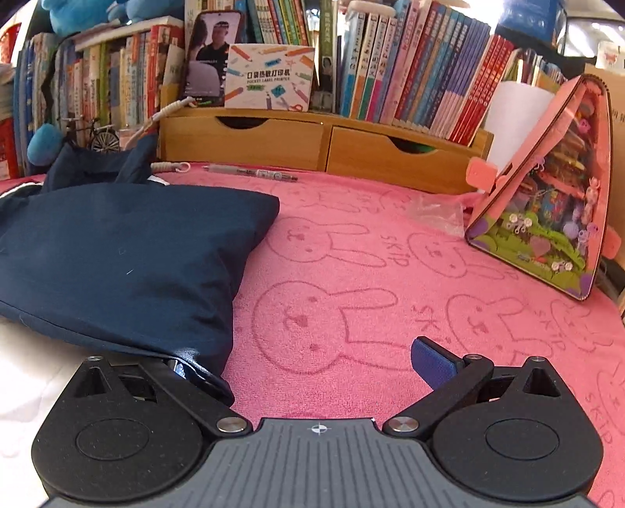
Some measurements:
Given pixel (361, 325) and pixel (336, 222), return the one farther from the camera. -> pixel (336, 222)
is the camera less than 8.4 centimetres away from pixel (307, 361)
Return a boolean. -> false
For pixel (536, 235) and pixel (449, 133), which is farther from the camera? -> pixel (449, 133)
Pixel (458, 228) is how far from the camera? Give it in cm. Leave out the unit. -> 31.6
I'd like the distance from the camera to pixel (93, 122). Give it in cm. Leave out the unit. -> 34.3
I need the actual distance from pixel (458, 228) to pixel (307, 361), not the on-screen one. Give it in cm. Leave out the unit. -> 25.1
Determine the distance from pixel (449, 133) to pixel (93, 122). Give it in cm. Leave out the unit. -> 59.8
